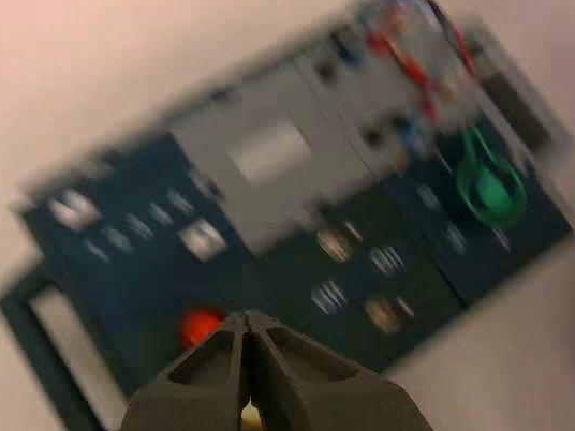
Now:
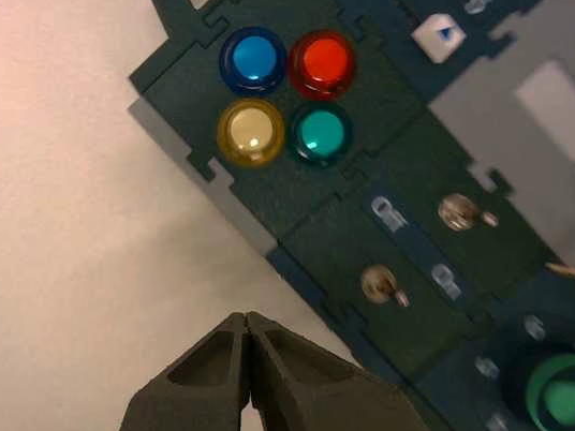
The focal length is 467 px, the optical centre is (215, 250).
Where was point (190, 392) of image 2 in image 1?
on the gripper
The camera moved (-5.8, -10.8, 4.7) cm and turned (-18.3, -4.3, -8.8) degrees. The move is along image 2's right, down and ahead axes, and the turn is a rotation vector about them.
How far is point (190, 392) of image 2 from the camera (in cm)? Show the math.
In image 1: it moves with the camera, so can't triangulate
Depth: about 8.5 cm
